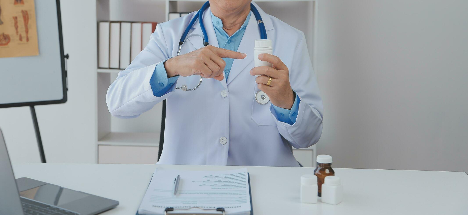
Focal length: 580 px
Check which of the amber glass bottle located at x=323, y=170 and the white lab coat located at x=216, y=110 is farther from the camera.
white lab coat
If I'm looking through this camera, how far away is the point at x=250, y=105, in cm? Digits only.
148
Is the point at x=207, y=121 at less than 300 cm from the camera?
Yes.
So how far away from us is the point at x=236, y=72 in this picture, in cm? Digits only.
149
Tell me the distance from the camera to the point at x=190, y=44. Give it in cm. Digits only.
152
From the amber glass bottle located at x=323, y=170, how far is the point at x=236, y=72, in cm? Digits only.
48
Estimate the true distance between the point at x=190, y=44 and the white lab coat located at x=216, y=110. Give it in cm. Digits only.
19
